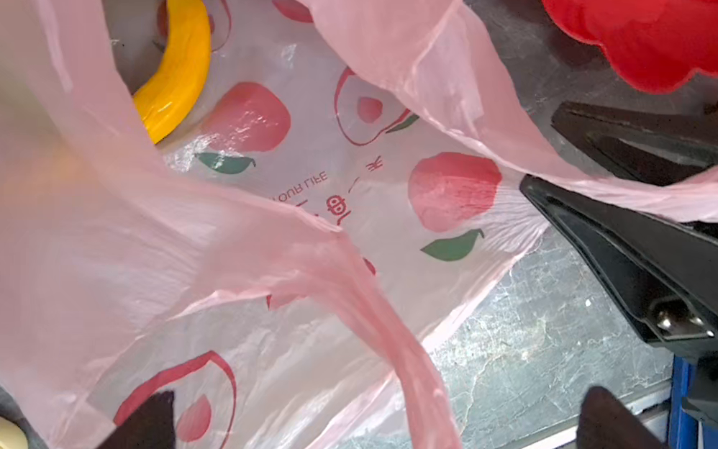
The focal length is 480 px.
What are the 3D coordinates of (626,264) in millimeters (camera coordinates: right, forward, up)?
(102, 186, -13)

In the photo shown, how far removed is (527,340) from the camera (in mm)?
392

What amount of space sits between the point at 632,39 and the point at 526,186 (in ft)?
0.984

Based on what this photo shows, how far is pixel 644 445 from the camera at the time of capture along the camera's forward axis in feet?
0.267

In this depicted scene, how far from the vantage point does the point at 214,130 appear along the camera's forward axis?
0.333m

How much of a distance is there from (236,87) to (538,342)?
29.2cm

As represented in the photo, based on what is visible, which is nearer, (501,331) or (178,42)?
(178,42)

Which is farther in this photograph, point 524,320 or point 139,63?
point 524,320

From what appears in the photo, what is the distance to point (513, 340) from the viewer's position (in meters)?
0.390

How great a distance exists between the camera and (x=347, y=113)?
351 millimetres

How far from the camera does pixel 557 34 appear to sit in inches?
15.19

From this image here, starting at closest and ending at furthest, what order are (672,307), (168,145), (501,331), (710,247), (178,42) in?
(710,247) → (672,307) → (178,42) → (168,145) → (501,331)

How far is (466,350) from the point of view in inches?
15.05

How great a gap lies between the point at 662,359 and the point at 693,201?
34.0 cm

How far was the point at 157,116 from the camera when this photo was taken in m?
0.302

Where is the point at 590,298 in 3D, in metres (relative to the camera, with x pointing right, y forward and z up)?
(0.189, 0.403, -0.054)

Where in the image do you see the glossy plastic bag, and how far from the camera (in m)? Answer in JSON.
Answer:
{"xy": [290, 175], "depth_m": 0.345}

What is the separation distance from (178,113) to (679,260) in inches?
10.92
